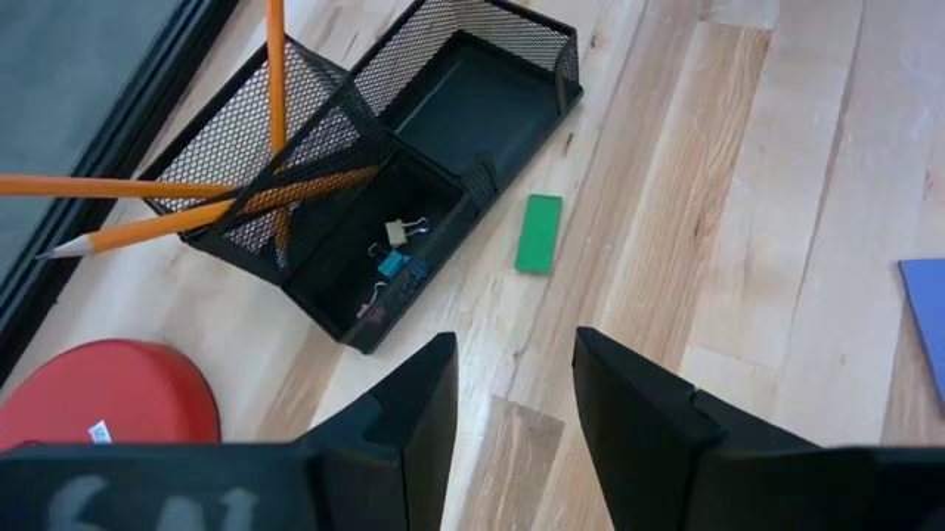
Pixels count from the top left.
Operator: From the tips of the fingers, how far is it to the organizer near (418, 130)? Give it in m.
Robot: 0.241 m.
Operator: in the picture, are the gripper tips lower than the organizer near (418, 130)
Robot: Yes.
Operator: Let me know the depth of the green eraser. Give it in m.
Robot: 0.276 m.
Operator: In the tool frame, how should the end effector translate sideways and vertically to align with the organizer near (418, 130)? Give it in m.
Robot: Left by 0.049 m and up by 0.034 m.
